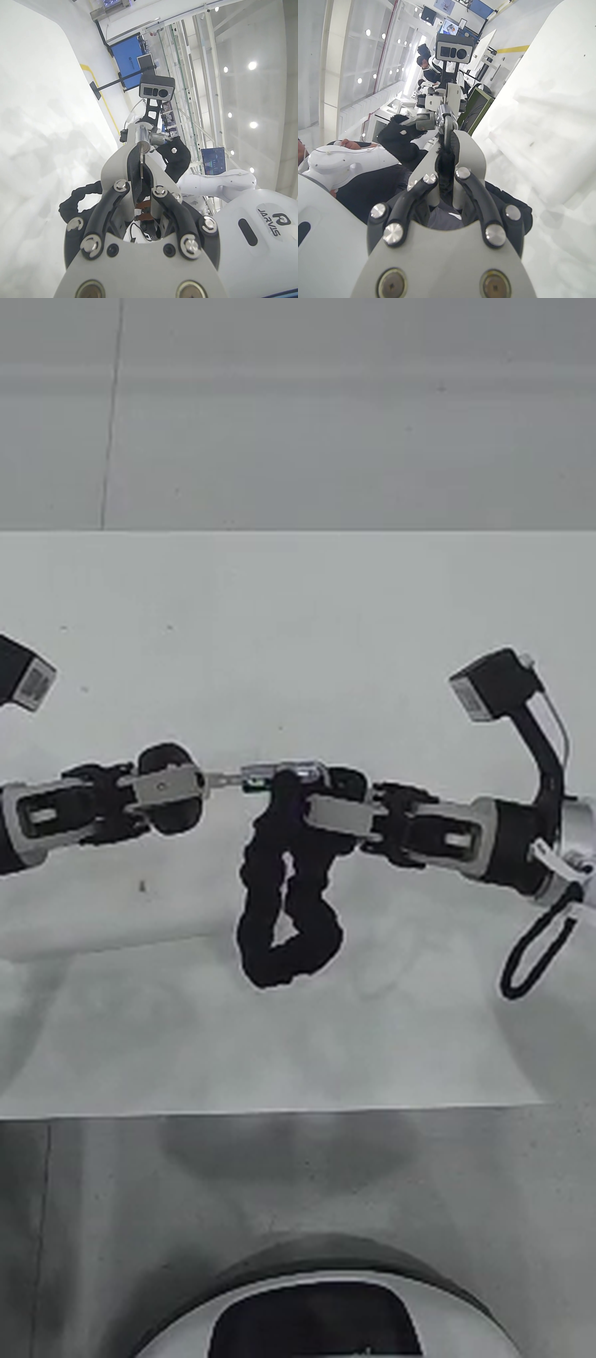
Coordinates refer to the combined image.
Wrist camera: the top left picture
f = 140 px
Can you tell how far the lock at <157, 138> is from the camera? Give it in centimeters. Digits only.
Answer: 21.8
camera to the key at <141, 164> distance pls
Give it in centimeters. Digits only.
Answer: 12.8
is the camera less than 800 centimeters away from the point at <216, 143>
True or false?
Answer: true
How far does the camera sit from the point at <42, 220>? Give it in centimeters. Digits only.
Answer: 23.3
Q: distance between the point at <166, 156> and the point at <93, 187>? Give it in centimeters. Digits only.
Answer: 15.0
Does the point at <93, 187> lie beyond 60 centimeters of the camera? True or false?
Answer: false
